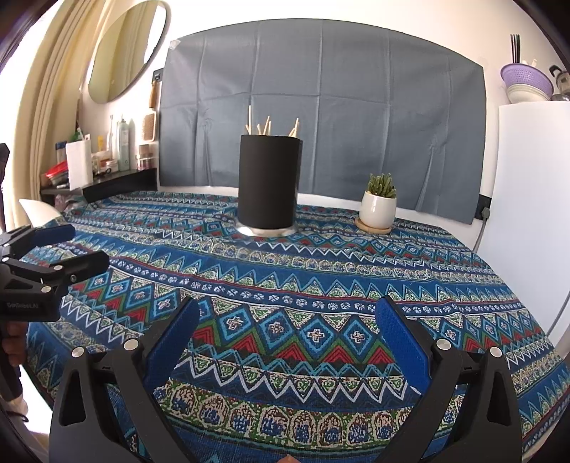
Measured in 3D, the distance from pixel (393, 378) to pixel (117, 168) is one hundred two centimetres.
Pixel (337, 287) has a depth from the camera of twenty-four centimetres.
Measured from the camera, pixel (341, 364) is fourteen centimetres away.
